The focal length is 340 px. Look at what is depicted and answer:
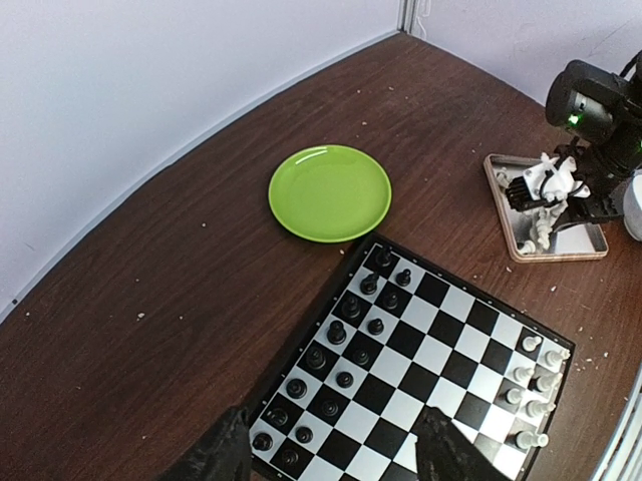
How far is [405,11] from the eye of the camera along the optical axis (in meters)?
0.642

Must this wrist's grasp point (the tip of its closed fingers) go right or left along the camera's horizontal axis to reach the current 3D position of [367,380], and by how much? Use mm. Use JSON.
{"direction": "right", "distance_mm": 35}

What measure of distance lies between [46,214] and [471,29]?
0.864 m

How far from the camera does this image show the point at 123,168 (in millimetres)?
430

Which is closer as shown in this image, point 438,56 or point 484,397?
point 484,397

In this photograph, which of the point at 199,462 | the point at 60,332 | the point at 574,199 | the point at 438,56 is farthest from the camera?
the point at 438,56

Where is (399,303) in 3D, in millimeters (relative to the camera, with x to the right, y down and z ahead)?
(72, 54, 342)

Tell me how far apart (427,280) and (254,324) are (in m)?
0.192

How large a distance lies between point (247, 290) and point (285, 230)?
86 millimetres

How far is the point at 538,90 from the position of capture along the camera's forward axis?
22.48 inches

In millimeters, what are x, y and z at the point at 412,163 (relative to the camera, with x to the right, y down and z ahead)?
(116, -121, 452)

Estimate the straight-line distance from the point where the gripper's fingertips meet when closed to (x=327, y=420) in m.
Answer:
0.221

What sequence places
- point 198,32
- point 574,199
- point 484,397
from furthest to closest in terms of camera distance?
point 198,32, point 574,199, point 484,397

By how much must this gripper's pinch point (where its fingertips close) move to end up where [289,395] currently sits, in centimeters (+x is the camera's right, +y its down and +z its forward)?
(-3.9, 8.4, 20.5)

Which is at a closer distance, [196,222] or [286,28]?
[196,222]

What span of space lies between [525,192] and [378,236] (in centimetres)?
17.4

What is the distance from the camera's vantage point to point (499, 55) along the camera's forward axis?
0.586 metres

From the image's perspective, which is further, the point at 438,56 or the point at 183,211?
the point at 438,56

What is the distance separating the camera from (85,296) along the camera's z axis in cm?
36.4

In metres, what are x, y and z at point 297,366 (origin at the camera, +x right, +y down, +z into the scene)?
(-0.031, 0.112, 0.314)

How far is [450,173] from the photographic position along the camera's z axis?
444 millimetres

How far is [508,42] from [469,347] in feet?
2.056

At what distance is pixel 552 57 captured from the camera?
19.57 inches

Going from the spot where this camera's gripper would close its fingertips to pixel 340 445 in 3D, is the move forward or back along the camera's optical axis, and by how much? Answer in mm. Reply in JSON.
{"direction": "forward", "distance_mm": 183}

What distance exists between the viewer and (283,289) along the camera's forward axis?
0.368 m

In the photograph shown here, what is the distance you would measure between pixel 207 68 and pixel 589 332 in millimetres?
638

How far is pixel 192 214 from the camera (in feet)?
1.372
